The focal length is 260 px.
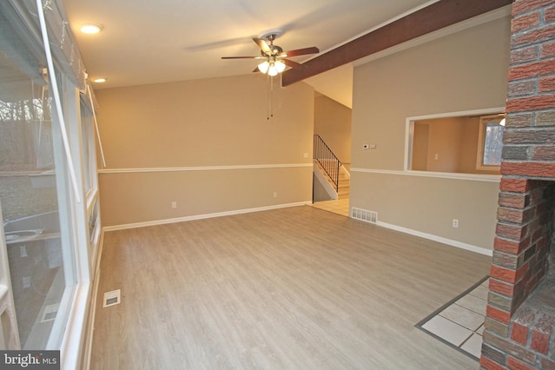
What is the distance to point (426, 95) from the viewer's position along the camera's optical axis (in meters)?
4.07

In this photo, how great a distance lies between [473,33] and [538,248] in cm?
335

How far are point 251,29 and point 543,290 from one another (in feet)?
11.2

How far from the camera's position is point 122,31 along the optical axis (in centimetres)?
247

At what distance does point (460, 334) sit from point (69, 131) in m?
3.54

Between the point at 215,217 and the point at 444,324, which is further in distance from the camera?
the point at 215,217

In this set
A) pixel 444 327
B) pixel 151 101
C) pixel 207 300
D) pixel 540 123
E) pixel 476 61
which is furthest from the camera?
pixel 151 101

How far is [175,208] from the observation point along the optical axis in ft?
17.3

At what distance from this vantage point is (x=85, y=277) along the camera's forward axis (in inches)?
89.6

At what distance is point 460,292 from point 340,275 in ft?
3.89

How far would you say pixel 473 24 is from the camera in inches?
134

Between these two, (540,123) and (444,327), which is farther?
(444,327)

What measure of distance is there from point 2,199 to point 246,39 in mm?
3183

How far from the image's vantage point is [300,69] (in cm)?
549

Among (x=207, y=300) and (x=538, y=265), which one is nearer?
(x=538, y=265)

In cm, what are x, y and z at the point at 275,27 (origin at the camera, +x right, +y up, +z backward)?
(-2, 192, -321)

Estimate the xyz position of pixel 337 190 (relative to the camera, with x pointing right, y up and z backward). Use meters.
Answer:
(1.72, -0.16, -7.57)

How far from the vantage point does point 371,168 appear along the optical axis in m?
5.04

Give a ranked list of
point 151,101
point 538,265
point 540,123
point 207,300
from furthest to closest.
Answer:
1. point 151,101
2. point 207,300
3. point 538,265
4. point 540,123

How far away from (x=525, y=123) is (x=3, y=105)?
84.9 inches

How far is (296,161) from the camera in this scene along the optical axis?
666cm

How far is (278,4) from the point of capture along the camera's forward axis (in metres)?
2.66

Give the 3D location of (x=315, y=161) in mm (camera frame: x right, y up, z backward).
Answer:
(1157, 694, -7969)
